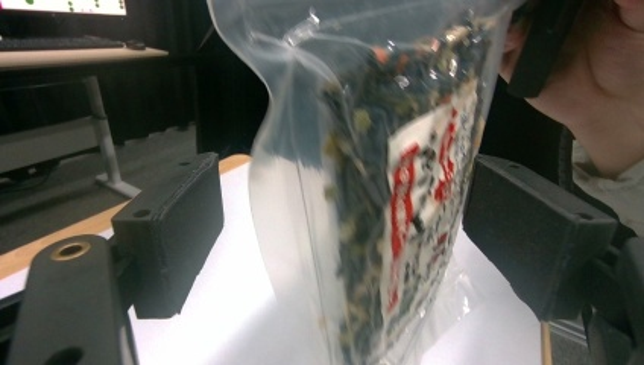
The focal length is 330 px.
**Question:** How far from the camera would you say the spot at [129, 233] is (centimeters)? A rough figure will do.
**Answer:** Approximately 7 cm

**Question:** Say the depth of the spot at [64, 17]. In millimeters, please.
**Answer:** Approximately 1384 mm

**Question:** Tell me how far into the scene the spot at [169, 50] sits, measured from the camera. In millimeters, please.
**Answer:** Approximately 2261 mm

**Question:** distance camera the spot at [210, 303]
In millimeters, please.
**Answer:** Approximately 340 mm

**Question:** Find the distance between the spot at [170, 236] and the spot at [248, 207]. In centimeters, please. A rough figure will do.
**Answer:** Approximately 44 cm

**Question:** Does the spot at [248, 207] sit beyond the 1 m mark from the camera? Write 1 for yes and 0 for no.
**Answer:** 0

